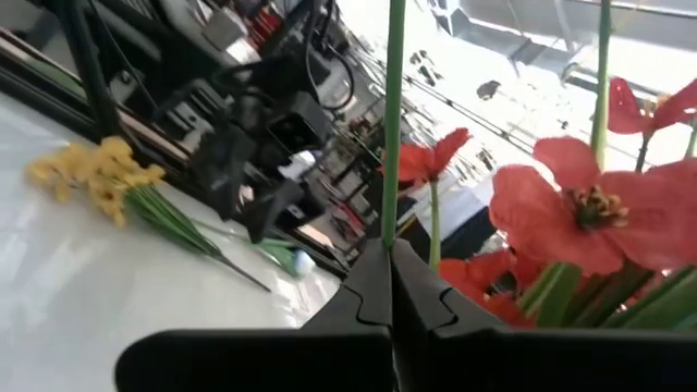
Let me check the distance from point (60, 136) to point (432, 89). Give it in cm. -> 485.2
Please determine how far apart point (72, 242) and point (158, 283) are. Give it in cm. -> 8.6
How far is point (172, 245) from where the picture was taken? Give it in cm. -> 42.9
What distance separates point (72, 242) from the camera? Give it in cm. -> 32.3
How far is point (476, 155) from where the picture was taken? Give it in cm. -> 458.7
